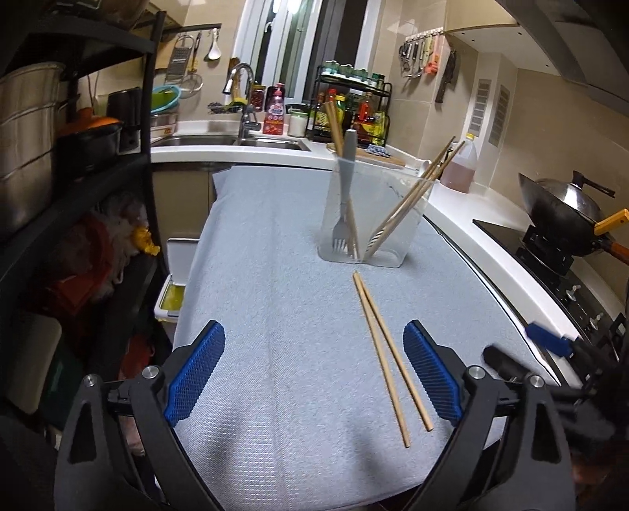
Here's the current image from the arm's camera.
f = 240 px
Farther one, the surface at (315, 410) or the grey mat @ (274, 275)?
The grey mat @ (274, 275) is farther.
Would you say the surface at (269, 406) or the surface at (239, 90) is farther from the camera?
Probably the surface at (239, 90).
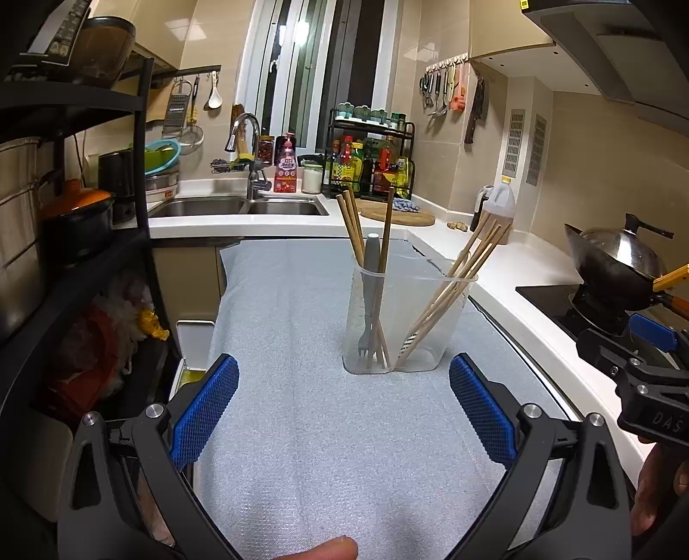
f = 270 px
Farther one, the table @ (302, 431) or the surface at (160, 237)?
The surface at (160, 237) is farther.
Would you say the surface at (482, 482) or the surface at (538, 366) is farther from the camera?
Probably the surface at (538, 366).
